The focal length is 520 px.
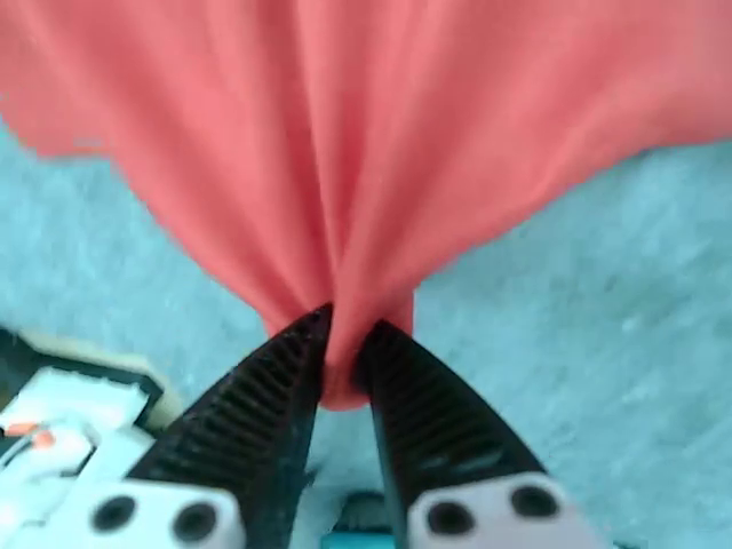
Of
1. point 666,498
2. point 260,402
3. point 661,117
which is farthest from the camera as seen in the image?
point 666,498

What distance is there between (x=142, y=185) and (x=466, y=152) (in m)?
0.099

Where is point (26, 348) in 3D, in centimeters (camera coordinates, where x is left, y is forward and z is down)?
(16.1, 25.1, 3.9)

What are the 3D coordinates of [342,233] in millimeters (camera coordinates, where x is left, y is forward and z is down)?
(5, 153, -10)

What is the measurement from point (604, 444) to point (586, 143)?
13.2 cm

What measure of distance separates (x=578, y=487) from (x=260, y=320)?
0.510 ft

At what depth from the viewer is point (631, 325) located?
0.168 metres

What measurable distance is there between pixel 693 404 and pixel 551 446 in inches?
2.19

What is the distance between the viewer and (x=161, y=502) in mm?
74

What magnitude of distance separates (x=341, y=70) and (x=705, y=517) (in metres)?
0.237

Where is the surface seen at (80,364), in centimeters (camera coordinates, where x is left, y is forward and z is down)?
(13.4, 25.0, 4.7)

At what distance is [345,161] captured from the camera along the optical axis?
0.146m

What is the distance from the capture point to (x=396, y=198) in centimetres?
14.1

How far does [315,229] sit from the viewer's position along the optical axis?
15.7cm

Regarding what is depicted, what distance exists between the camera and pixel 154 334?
224 mm

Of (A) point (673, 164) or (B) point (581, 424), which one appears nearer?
(A) point (673, 164)

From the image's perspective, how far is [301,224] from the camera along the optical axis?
15.7cm

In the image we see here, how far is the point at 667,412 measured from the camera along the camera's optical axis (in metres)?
0.189

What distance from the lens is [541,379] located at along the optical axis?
191 mm

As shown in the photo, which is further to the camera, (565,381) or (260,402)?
(565,381)

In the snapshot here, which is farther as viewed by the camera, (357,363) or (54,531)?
(357,363)

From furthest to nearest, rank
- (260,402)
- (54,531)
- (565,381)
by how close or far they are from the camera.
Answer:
(565,381)
(260,402)
(54,531)

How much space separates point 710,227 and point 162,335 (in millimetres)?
202
